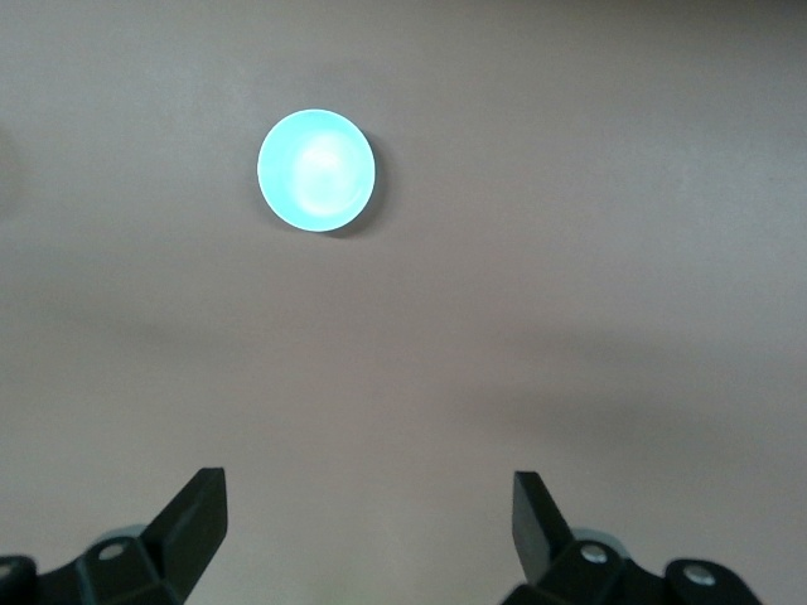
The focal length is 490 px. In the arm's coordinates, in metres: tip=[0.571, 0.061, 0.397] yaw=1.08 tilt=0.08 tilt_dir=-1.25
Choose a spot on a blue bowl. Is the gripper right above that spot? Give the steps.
Blue bowl: pixel (315, 158)
Where the gripper would land: (412, 295)
Gap right in the image ≈ -0.103 m
Gap up in the image ≈ 0.154 m
Image right, in the arm's axes = (cos(yaw), sin(yaw)) = (cos(1.08), sin(1.08)) = (0.471, 0.882)
Image up, in the arm's axes = (-sin(yaw), cos(yaw)) = (-0.882, 0.471)
Move = gap right · image right + gap up · image up = -0.103 · (0.471, 0.882) + 0.154 · (-0.882, 0.471) = (-0.184, -0.018) m
Target = tip + move = (0.571, 0.061) + (-0.184, -0.018) = (0.387, 0.043) m
Distance to move = √((-0.184)² + (-0.018)²) = 0.185 m
Lined up (within 0.02 m)? 0.185 ≥ 0.02, so no
